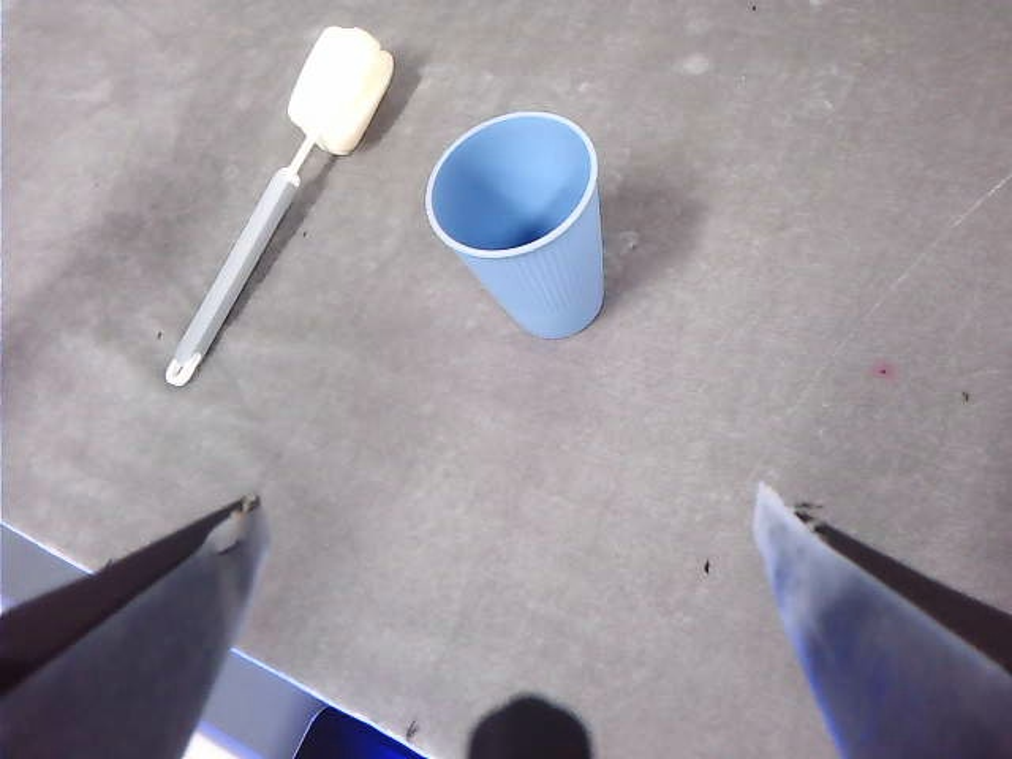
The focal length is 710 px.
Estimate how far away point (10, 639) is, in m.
0.079
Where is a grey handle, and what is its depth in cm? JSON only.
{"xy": [279, 193], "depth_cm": 49.2}
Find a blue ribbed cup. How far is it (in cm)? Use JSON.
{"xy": [511, 196], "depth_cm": 37.4}
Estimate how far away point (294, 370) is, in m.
0.449
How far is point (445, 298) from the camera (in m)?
0.444
